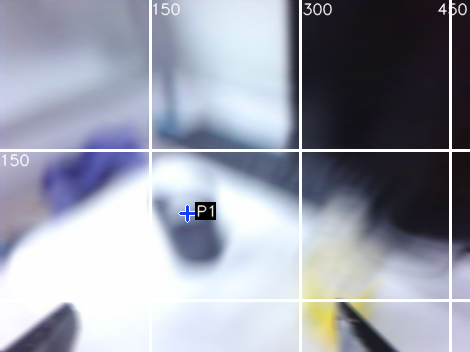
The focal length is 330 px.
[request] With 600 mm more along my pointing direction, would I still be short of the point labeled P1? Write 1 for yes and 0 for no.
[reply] 0
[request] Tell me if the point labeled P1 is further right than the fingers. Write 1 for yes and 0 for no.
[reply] 0
